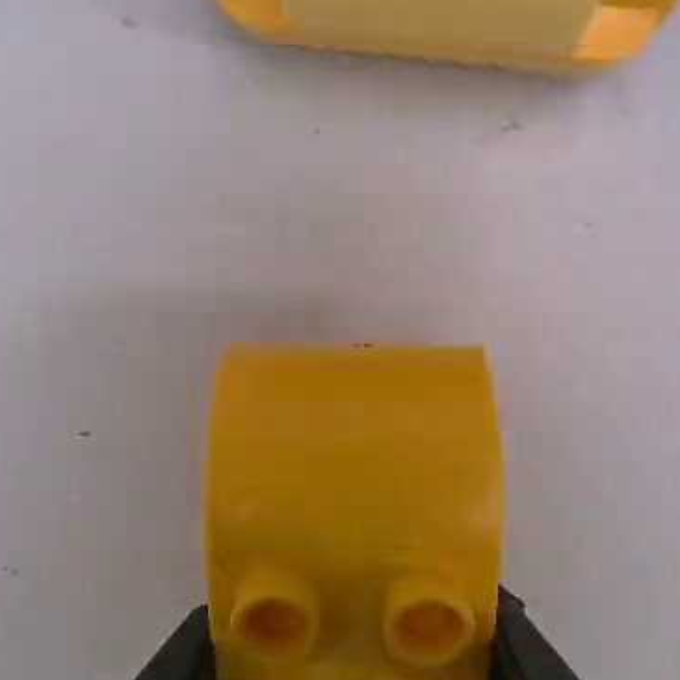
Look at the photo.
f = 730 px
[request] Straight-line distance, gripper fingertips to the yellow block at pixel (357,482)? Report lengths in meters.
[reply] 0.031
